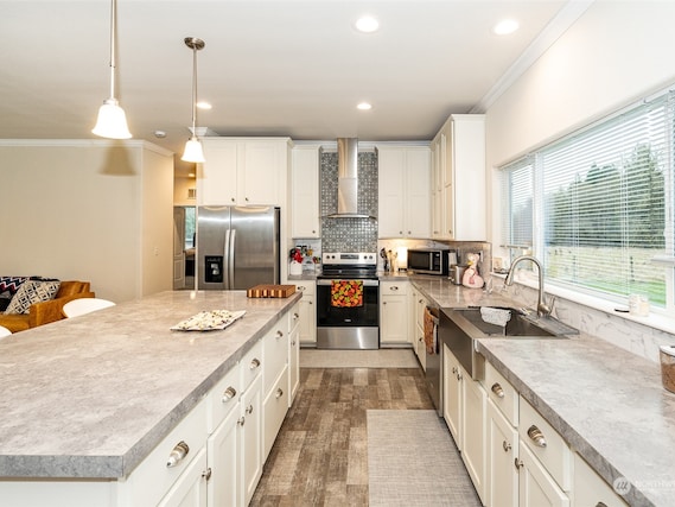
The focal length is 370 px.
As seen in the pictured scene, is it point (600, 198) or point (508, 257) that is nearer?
point (600, 198)

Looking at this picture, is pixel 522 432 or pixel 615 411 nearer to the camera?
pixel 615 411

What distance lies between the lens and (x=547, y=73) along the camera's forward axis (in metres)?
2.35

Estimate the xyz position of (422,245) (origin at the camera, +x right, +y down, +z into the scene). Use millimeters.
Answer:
(1170, -115, 5113)

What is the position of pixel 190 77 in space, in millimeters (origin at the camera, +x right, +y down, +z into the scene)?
(-1194, -1421, 2914)

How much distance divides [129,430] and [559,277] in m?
2.53

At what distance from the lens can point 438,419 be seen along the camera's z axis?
2.78 m

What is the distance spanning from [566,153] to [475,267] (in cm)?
153

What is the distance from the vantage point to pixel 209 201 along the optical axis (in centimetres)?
433

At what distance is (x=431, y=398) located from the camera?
305 cm

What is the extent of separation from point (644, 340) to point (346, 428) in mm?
1861

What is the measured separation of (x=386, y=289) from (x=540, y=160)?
2.27 m

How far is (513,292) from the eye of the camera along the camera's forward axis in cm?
290

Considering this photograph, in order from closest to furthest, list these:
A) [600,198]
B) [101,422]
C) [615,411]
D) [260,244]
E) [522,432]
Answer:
[101,422] < [615,411] < [522,432] < [600,198] < [260,244]

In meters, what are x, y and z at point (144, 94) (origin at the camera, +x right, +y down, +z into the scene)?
(-1.76, -1.44, 3.24)

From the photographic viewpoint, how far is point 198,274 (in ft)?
13.9

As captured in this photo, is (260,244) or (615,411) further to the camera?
(260,244)

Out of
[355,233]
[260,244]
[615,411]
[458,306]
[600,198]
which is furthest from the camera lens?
[355,233]

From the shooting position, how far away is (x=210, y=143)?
4326 mm

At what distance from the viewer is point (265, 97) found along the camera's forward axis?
3.35 metres

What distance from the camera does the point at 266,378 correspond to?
2008mm

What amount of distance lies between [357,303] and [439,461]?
2.24 metres

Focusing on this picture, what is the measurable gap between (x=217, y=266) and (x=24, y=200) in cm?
305
